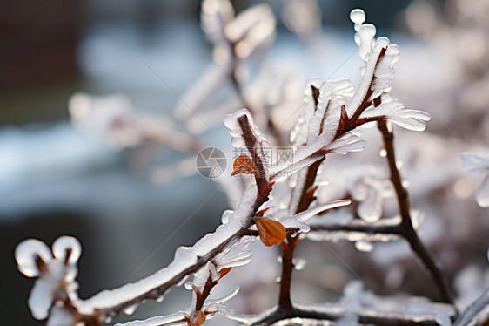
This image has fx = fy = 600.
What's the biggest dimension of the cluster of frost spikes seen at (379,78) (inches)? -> My estimate is 1.1 in.
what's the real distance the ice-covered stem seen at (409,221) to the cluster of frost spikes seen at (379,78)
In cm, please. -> 5.5 cm
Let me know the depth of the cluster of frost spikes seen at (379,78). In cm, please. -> Estimated at 13.0 cm.
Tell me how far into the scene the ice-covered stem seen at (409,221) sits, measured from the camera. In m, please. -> That's 0.169 m.
